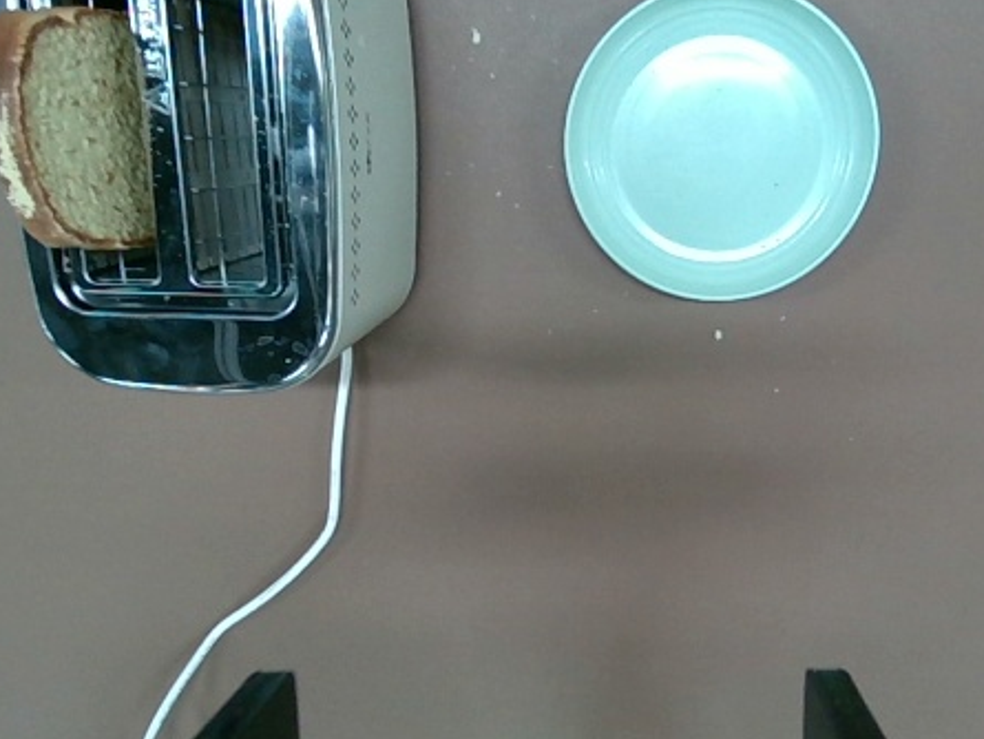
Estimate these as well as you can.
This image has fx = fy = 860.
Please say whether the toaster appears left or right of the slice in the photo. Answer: Right.
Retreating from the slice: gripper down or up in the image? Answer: Down.
